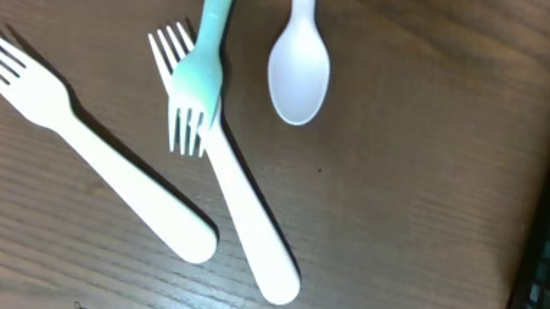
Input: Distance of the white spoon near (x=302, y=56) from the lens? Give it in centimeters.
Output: 25.3 centimeters
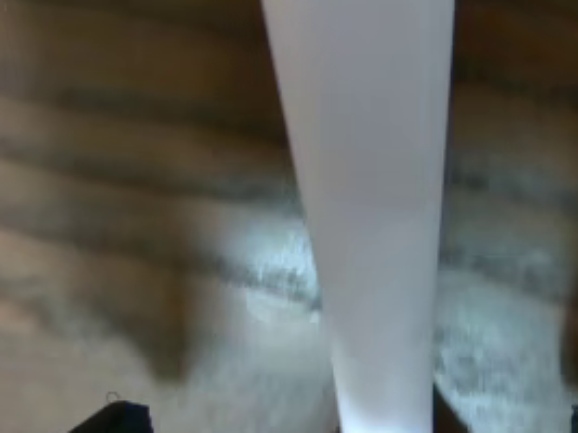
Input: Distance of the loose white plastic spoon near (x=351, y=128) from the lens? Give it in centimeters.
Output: 7.3 centimeters
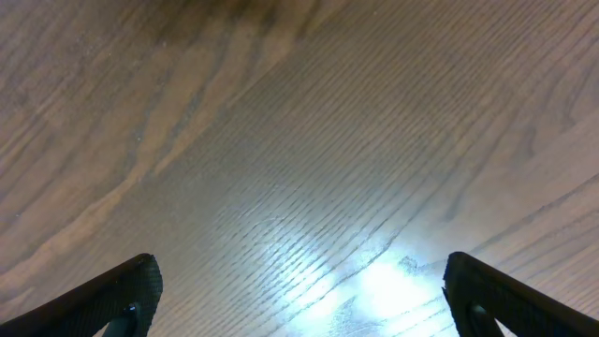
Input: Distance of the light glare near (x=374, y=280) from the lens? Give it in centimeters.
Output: 25.0 centimeters
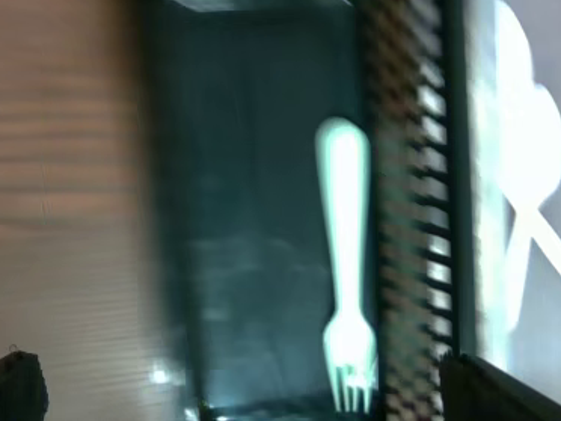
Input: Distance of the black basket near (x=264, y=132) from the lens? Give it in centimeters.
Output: 26.2 centimeters
